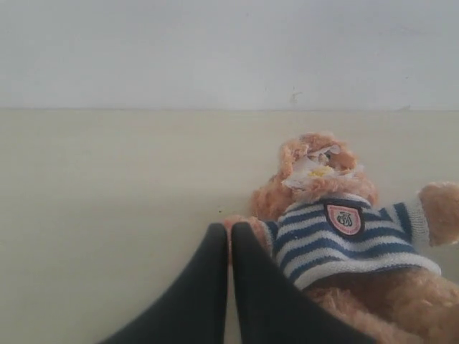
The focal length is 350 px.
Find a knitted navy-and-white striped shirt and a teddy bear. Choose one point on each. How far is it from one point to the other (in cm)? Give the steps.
Knitted navy-and-white striped shirt: pixel (333, 236), depth: about 27.9 cm
Teddy bear: pixel (346, 250), depth: about 27.5 cm
Gap in the image plane: about 1.4 cm
Depth gap = 27.9 - 27.5 = 0.4 cm
Distance = sqrt(gap in the image plane^2 + depth gap^2) = sqrt(1.4^2 + 0.4^2) = 1.5 cm
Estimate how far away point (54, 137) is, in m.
0.582
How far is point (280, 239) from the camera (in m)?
0.293
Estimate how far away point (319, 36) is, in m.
0.618
